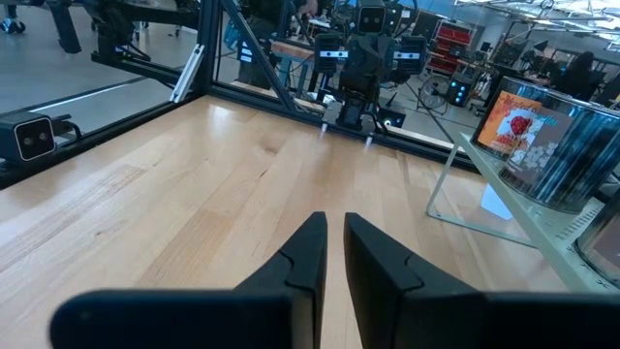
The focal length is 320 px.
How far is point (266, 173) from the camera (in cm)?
49.3
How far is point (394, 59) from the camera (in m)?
0.553
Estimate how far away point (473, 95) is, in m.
4.171
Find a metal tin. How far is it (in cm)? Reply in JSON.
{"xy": [560, 164], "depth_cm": 27.3}
